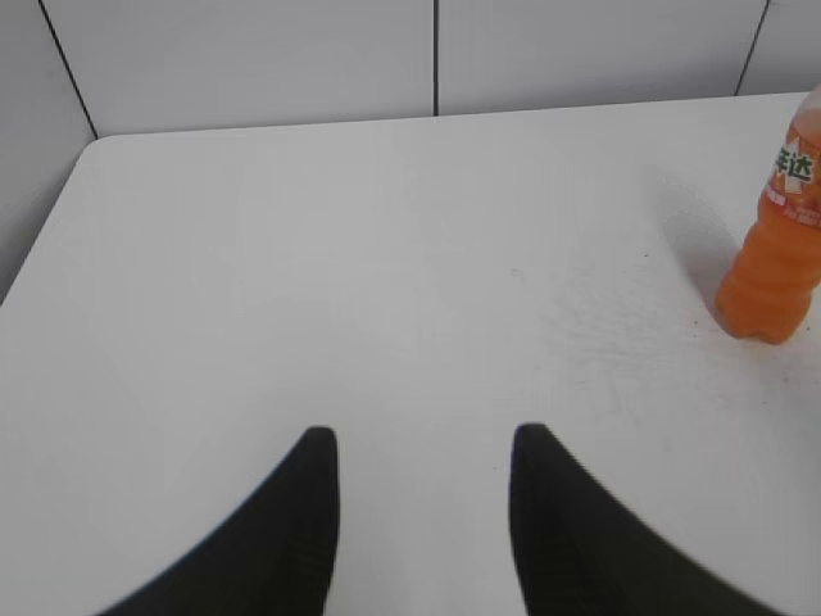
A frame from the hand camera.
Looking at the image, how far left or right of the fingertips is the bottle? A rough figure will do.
Should be 250 mm to the right.

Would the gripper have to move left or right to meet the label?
Confirmed: right.

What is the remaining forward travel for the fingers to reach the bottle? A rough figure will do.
I'd say 327 mm.

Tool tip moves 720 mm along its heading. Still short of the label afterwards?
Nope

